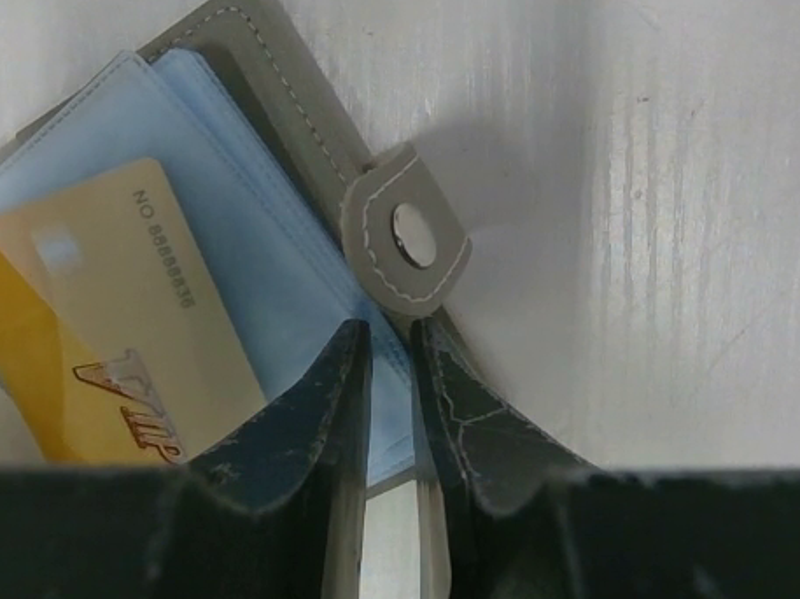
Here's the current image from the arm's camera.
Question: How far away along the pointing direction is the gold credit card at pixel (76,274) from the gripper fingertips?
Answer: 11 mm

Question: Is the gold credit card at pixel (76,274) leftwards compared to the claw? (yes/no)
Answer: Yes

